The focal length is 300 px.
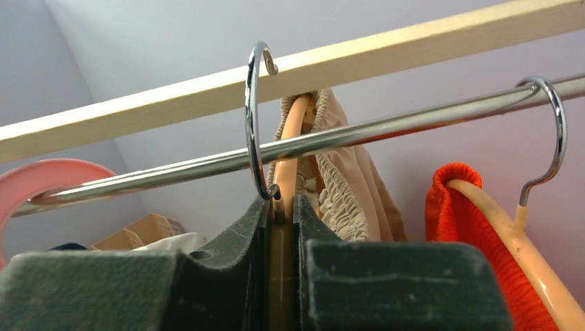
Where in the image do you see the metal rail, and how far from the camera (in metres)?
[414, 123], 0.132 metres

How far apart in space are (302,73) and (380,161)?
0.38 m

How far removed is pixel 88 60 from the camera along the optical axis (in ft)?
2.33

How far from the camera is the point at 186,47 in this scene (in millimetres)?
563

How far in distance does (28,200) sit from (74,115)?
0.06 metres

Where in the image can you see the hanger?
[286,134]

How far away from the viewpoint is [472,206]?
0.25m

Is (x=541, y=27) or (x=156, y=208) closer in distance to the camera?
(x=541, y=27)

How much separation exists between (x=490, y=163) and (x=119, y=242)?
0.85 meters

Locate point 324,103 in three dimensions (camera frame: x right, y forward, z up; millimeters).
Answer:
(18, 203, 41)

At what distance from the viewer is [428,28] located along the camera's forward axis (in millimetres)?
121

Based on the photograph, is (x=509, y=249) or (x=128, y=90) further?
(x=128, y=90)

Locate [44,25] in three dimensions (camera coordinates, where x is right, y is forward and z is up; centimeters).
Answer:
(-59.0, 69.0, 32.3)

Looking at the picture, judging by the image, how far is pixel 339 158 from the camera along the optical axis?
191mm

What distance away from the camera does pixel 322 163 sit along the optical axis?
181 millimetres

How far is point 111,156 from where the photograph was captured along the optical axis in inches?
32.04

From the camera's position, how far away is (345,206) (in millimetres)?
169

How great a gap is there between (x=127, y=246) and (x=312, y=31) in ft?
2.37
